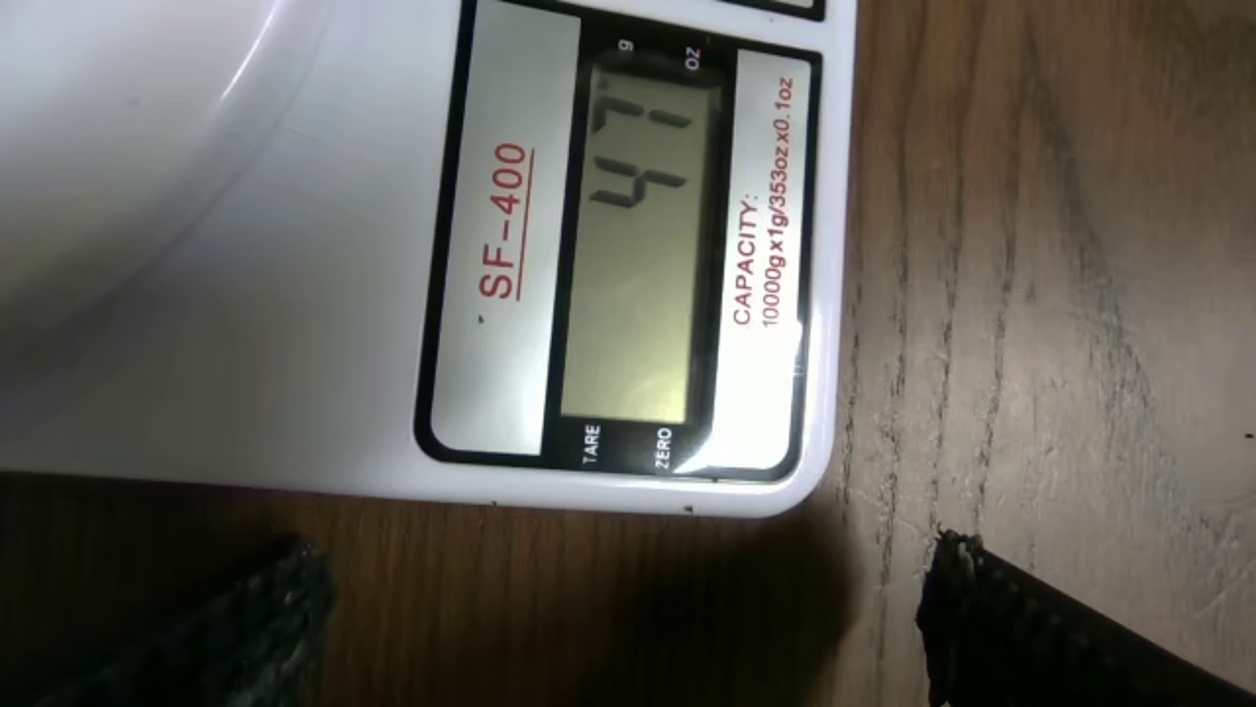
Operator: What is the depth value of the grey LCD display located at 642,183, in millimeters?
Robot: 97 millimeters
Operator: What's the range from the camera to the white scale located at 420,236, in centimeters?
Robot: 9.0 centimeters
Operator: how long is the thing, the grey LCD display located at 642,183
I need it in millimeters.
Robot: 52 millimeters
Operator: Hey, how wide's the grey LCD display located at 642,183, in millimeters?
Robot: 18 millimeters
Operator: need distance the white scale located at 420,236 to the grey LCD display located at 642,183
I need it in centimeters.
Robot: 3.3 centimeters
